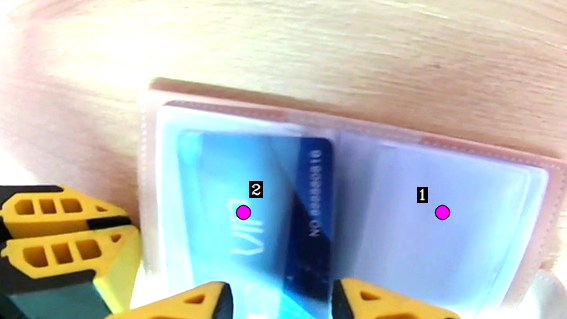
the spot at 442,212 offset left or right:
5 cm to the right
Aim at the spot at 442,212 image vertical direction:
Up
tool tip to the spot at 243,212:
3 cm
